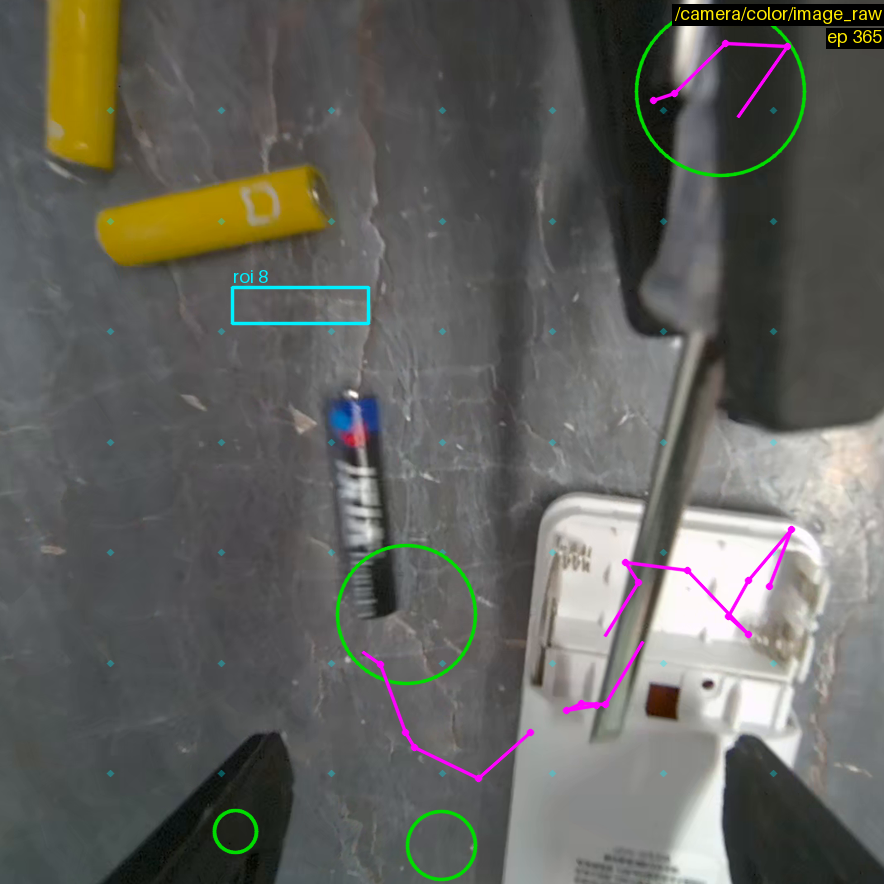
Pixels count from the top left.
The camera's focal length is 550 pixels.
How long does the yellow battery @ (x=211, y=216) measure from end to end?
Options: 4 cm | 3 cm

4 cm

